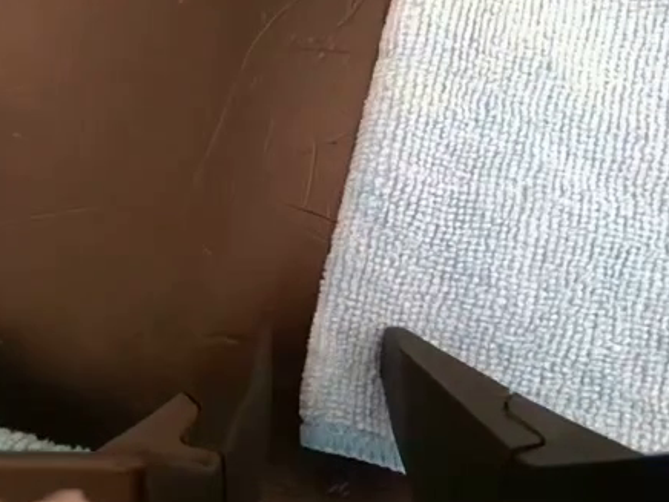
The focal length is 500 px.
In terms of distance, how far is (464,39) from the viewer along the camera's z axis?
114 millimetres

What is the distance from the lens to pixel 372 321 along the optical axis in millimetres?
106

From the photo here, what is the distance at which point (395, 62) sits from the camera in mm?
113

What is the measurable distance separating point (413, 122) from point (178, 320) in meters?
0.068

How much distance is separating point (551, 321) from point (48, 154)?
0.119 metres

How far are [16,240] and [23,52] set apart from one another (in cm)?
4.7

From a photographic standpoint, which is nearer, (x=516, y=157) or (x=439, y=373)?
(x=439, y=373)

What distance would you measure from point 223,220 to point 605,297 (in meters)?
0.083

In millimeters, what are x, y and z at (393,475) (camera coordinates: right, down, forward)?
(12, 48, 108)

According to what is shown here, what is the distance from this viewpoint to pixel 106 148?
113 mm

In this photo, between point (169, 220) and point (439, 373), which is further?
point (169, 220)

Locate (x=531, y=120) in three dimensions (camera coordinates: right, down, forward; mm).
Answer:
(42, -28, 113)

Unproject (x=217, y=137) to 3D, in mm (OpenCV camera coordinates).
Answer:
(-28, -27, 115)

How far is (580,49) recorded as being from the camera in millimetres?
115

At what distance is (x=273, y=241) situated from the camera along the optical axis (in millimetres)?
113

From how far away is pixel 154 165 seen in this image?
11.3 centimetres

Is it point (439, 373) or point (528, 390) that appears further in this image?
point (528, 390)

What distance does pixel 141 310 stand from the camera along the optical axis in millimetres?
109

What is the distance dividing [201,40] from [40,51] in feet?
0.132

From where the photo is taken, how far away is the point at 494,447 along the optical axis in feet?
0.206

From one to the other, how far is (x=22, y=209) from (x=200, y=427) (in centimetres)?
8.3
